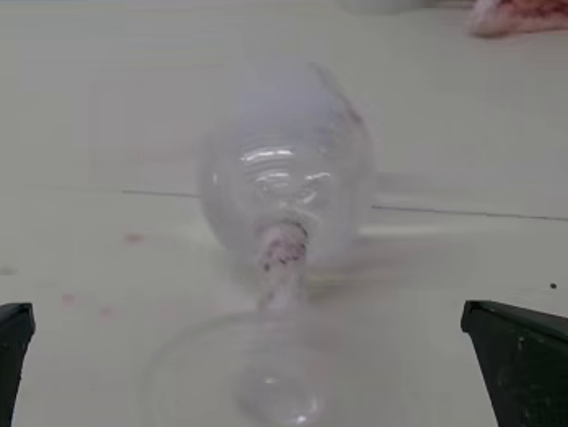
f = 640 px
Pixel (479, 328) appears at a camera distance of 4 in.
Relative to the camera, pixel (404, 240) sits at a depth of 10 in.
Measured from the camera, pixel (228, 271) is 9 in away.
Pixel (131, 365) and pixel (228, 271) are 2 in apart.
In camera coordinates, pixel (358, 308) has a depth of 9 in.
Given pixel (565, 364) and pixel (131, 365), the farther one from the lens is pixel (131, 365).
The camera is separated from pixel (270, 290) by 9 in.
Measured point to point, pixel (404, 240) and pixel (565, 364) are 7 in apart.
